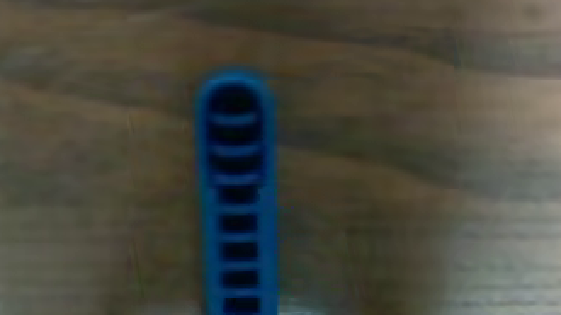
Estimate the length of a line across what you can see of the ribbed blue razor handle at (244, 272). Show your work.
Real size ≈ 1.1 cm
Opposite edges: (206, 274), (276, 271)
Apparent size = √((276 - 206)² + (274 - 271)²) = 70 px
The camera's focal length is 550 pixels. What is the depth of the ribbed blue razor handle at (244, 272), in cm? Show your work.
Distance = focal length · real size / apparent size = 550 · 1.1 / 70 = 8.6 cm
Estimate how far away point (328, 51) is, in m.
0.083
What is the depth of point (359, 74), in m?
0.084
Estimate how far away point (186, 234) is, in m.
0.090
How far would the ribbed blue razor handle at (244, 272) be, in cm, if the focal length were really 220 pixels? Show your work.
Distance = focal length · real size / apparent size = 220 · 1.1 / 70 = 3.5 cm
